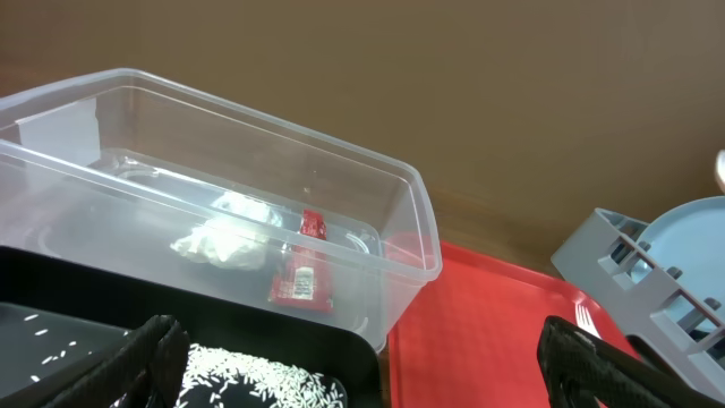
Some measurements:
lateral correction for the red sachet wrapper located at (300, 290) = left
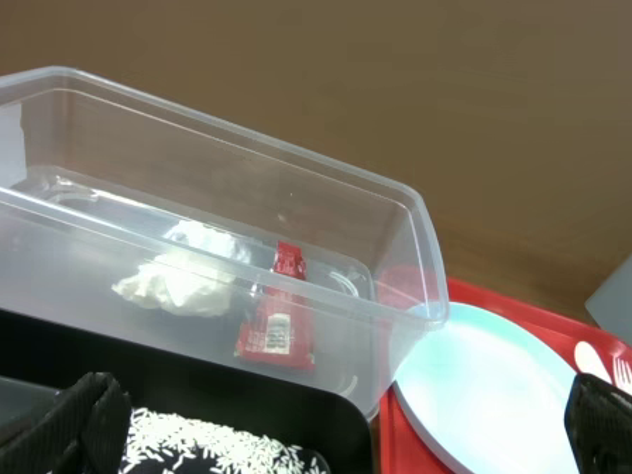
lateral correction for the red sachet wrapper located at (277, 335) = left
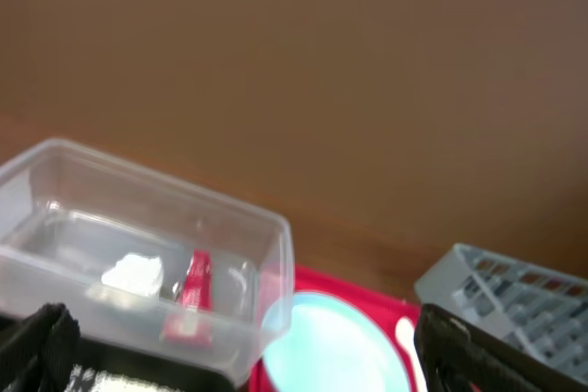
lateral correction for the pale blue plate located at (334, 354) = right
